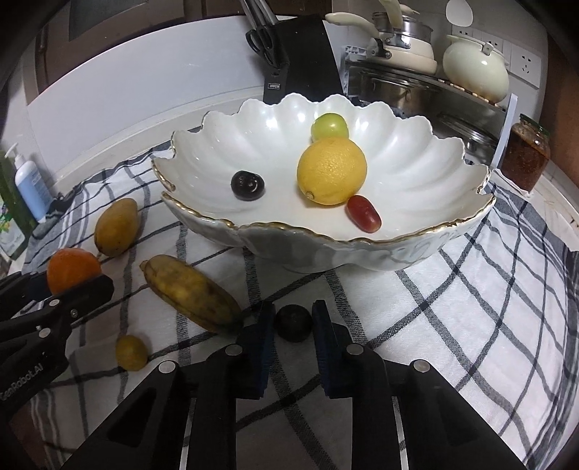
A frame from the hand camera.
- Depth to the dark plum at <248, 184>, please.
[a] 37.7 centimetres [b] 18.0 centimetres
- [b] 18.0 centimetres
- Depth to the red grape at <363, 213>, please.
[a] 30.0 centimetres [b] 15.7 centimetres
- [b] 15.7 centimetres
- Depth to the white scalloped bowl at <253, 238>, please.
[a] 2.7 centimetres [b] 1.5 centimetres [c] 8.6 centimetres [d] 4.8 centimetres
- [c] 8.6 centimetres
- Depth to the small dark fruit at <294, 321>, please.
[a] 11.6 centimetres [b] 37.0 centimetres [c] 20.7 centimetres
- [a] 11.6 centimetres
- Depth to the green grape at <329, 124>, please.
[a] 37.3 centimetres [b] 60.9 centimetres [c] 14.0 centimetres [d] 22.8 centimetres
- [d] 22.8 centimetres
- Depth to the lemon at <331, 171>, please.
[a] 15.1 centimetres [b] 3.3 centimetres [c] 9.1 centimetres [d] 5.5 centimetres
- [a] 15.1 centimetres
